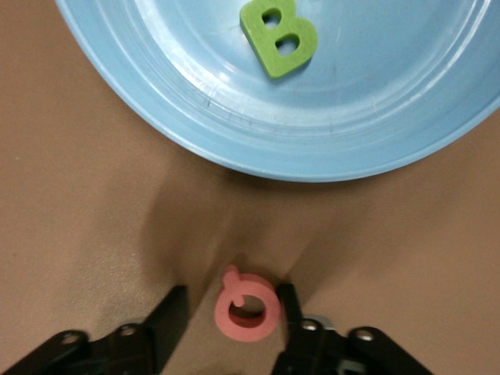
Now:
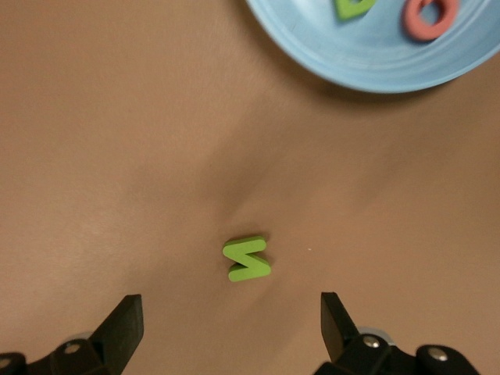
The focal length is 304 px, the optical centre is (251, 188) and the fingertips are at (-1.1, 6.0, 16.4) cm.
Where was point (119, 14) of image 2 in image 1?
out of view
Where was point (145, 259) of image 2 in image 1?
out of view
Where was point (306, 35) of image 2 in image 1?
[229, 110]
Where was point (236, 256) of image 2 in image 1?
out of view
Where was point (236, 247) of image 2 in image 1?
out of view
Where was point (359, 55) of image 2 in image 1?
[313, 119]
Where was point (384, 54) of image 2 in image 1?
[350, 111]
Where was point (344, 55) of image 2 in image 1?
[291, 125]
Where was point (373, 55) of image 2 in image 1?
[333, 115]
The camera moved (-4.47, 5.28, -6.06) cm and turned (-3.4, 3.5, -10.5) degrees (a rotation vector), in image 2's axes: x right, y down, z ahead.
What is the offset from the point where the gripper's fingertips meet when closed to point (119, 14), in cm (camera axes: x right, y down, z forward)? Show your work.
Match in image 1: out of view, so can't triangulate
Depth by eye ≈ 18.8 cm
Right of the camera ≈ -8.3 cm
Down from the camera ≈ -11.0 cm
Offset = (right, down, depth) - fingertips = (-8.3, -11.0, 18.8) - (-1.1, 6.0, 16.4) = (-7.2, -17.0, 2.4) cm
Between the fingers? no
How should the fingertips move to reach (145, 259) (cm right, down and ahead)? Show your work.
Match in image 1: out of view, so can't triangulate
Depth by eye ≈ 22.6 cm
Right of the camera = (x - centre x) * depth / focal length = (145 - 251) * 22.6 / 304 = -7.9 cm
Down from the camera = (y - centre y) * depth / focal length = (259 - 188) * 22.6 / 304 = 5.3 cm
Offset = (right, down, depth) - fingertips = (-7.9, 5.3, 22.6) - (-1.1, 6.0, 16.4) = (-6.8, -0.7, 6.2) cm
Between the fingers? no
